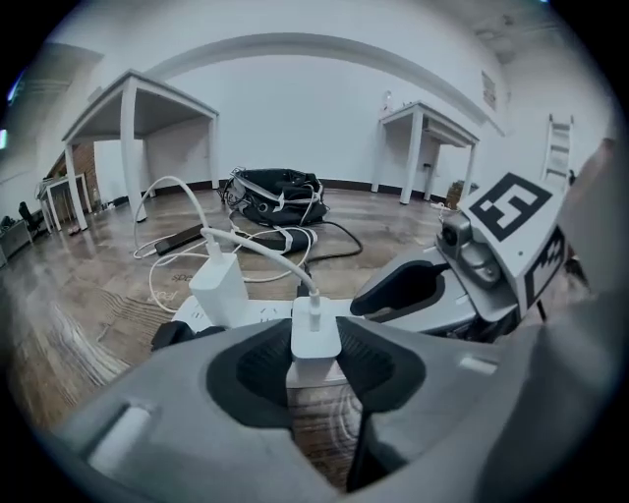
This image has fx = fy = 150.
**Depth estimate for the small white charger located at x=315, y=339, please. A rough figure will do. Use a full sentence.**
Along the camera's viewing axis, the small white charger located at x=315, y=339 is 0.09 m out.

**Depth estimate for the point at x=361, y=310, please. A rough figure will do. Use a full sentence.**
Along the camera's viewing axis, the point at x=361, y=310 is 0.15 m out.

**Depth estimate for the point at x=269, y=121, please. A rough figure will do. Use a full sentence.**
Along the camera's viewing axis, the point at x=269, y=121 is 1.08 m out.

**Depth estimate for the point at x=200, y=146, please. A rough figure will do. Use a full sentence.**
Along the camera's viewing axis, the point at x=200, y=146 is 1.08 m out.

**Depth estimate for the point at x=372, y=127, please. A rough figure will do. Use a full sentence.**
Along the camera's viewing axis, the point at x=372, y=127 is 1.17 m out.

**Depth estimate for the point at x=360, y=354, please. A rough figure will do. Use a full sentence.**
Along the camera's viewing axis, the point at x=360, y=354 is 0.07 m out.

